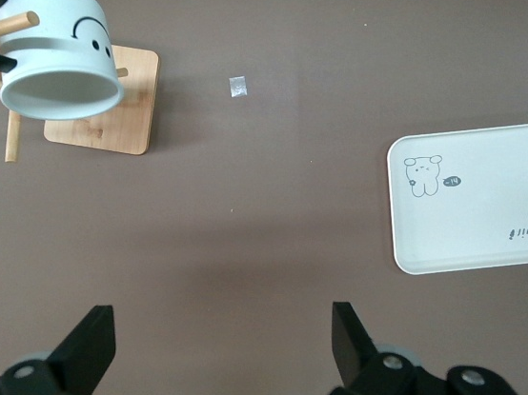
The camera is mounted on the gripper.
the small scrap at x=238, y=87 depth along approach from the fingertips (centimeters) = 41.7
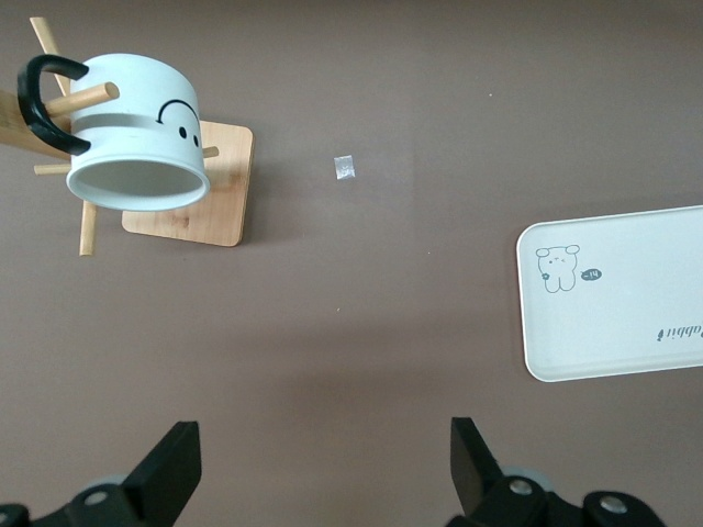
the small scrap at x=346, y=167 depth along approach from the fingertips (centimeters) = 41.8
